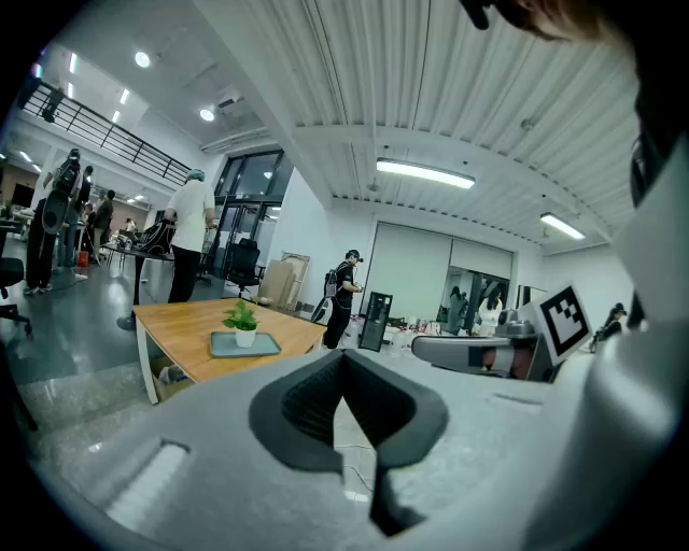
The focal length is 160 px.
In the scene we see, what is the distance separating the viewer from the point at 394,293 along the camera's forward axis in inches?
136.26

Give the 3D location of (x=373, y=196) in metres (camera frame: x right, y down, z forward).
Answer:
(0.595, -1.599, 3.172)

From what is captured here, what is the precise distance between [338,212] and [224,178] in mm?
4962

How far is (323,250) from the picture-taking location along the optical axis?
3.59 meters

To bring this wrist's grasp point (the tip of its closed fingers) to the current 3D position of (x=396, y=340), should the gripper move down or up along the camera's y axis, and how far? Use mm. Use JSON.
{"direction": "down", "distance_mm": 1174}

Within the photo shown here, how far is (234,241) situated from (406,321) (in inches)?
205.77

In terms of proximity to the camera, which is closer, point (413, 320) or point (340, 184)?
point (340, 184)

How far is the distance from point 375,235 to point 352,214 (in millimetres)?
692

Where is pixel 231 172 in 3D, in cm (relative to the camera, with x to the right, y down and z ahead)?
(-412.4, -369.5, 470.6)

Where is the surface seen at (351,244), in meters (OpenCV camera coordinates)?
(0.155, -0.620, 3.517)

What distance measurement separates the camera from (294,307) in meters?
3.33

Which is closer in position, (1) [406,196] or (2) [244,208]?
(1) [406,196]

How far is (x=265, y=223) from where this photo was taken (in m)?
4.26

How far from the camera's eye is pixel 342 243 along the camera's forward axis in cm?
354.3

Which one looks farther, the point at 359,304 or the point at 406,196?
the point at 359,304

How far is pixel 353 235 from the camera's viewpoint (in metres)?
3.52

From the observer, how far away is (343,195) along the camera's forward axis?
3354mm

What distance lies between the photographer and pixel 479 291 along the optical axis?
129.22 inches

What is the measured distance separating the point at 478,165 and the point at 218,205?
6991 millimetres

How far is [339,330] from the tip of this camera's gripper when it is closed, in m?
2.51

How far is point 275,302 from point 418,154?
3.64 m

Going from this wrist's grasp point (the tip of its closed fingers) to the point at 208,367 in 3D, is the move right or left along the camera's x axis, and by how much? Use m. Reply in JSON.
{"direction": "left", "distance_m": 0.545}

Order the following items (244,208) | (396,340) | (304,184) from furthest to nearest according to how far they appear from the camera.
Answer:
(244,208), (304,184), (396,340)

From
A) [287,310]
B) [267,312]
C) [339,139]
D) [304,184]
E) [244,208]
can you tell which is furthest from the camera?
[244,208]

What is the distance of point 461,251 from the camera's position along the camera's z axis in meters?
3.34

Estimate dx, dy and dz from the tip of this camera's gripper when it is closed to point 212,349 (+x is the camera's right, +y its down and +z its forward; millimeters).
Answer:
(-614, 298, 477)

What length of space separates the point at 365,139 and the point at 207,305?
2242mm
